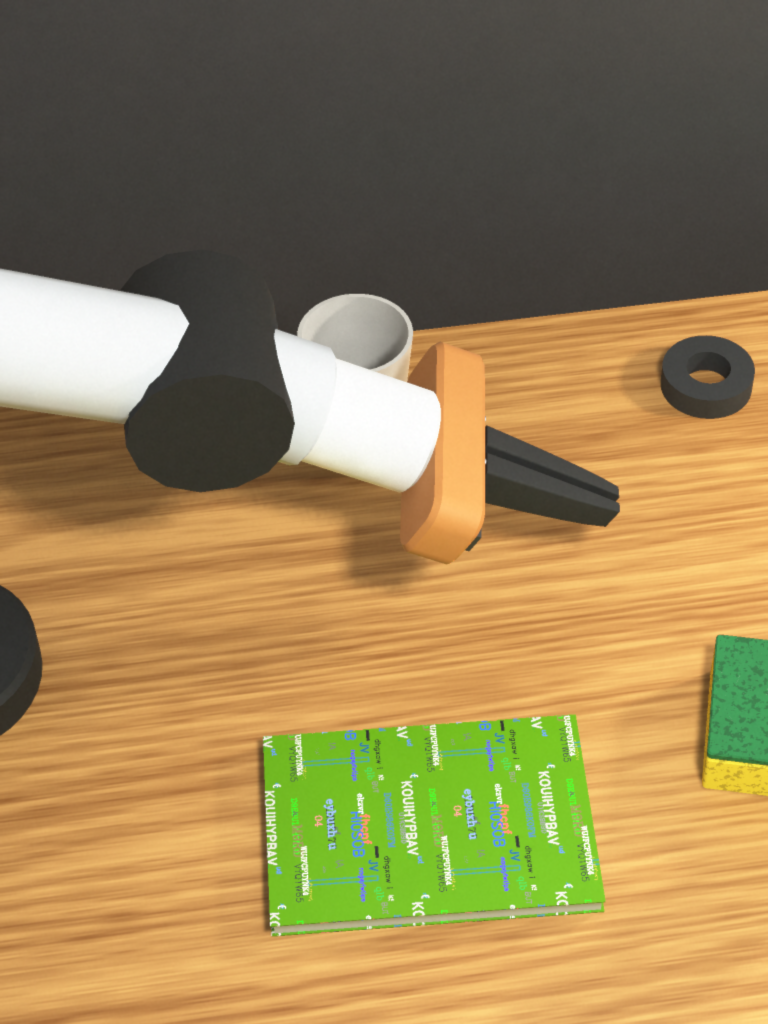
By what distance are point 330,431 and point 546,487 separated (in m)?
0.15

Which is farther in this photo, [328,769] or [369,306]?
[369,306]

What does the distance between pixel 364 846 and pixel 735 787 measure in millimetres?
231

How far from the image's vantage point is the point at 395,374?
1362 mm

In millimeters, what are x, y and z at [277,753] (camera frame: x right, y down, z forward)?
(-66, 150, 1272)

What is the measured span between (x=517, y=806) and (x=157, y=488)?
36.4cm

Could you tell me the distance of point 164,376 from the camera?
3.773 ft

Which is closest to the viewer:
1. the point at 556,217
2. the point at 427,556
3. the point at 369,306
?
the point at 427,556

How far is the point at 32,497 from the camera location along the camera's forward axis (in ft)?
4.70

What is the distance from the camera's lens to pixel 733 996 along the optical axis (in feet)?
3.84

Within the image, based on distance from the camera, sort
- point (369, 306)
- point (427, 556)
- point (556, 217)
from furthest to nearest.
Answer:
point (556, 217) → point (369, 306) → point (427, 556)

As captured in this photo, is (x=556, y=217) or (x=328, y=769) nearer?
(x=328, y=769)

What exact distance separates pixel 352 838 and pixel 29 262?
0.69m

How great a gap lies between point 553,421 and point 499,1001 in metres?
0.46

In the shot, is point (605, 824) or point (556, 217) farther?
point (556, 217)

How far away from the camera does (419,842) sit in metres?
1.23

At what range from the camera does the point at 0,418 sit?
1.48 metres

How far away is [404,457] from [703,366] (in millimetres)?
357

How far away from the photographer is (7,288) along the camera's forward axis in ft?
3.62

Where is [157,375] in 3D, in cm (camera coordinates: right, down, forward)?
(-12.7, -7.7, 115.2)

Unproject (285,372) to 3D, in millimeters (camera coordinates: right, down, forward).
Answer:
(-57, -81, 1193)

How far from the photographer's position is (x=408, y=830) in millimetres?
1233

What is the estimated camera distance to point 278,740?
1278mm
